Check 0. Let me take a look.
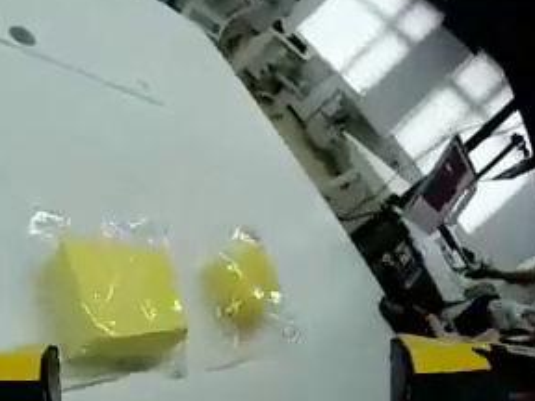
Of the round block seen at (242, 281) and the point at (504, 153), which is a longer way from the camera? The point at (504, 153).
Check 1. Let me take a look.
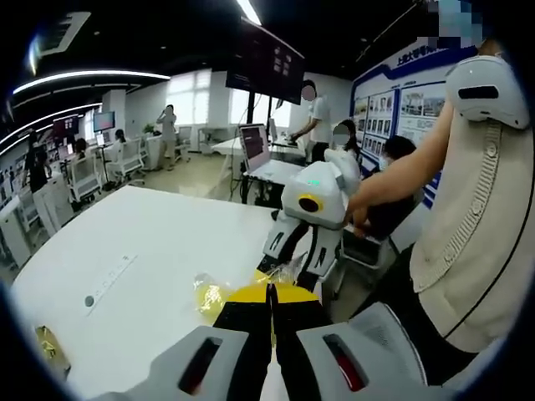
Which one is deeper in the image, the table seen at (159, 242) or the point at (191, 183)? The point at (191, 183).
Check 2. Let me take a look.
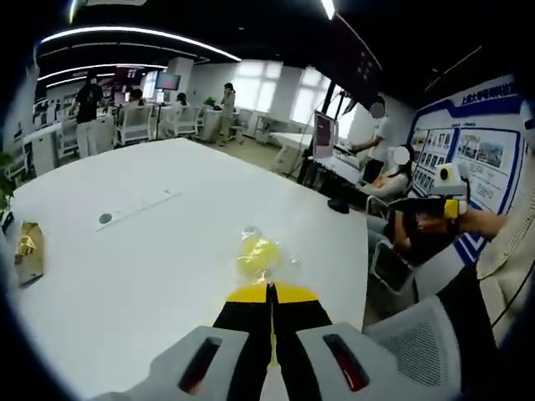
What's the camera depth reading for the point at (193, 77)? 5.06 m.
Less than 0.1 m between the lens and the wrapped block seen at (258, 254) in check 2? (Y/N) N.
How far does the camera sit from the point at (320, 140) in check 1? 2.19 m.
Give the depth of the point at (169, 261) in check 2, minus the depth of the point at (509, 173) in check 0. -1.31 m.
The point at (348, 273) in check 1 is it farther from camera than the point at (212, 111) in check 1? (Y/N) N.
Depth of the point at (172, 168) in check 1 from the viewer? 3.75 m.
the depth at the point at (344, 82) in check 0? 5.17 m.
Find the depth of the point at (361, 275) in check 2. 0.38 m.
